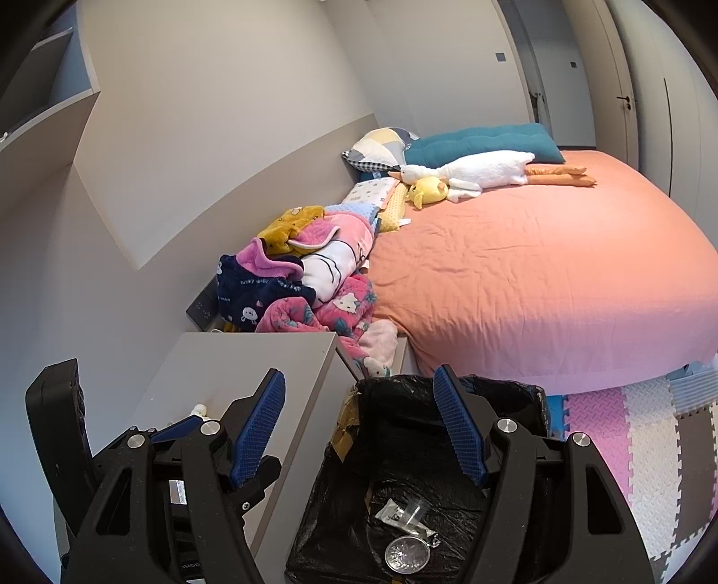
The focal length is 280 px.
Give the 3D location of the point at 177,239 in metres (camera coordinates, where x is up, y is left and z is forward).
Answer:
(0.177, 0.520, 0.639)

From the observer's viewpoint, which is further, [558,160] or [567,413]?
[558,160]

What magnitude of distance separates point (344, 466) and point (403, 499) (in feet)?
0.53

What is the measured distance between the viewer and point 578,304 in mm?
607

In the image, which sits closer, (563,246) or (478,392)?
(478,392)

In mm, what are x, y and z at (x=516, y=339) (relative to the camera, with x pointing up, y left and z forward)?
(-108, -448, 695)

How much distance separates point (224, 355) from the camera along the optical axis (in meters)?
0.51

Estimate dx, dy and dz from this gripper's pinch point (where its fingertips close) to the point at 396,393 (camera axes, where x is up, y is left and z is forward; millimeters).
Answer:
(-117, -60, 314)

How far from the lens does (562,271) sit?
2.293 ft

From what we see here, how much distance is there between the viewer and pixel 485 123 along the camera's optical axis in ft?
6.71

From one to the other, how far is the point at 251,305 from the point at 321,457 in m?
0.43

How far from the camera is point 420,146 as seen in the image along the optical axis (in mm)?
1647

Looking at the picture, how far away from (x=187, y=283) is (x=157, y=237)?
16.2cm

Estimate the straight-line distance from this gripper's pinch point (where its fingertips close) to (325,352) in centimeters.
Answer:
29.6

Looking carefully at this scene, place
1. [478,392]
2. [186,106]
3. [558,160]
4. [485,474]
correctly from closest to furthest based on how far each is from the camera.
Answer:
[485,474] < [478,392] < [186,106] < [558,160]

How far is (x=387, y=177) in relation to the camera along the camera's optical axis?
1573 millimetres

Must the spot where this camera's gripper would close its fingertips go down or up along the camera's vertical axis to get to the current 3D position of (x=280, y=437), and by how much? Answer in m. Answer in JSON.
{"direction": "down", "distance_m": 0.144}

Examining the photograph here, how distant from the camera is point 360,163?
1623 mm

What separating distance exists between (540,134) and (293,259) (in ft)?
5.91

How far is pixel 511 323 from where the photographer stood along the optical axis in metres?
0.69

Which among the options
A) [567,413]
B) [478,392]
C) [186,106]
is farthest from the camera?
[567,413]

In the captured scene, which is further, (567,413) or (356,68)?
(356,68)

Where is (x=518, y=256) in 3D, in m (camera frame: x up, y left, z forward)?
(0.154, -0.538, 0.822)

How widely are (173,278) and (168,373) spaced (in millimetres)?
260

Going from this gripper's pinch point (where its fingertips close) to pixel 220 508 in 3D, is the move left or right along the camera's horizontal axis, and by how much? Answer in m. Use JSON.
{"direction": "left", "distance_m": 0.035}

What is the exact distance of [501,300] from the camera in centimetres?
73.6

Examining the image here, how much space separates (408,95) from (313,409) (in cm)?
279.7
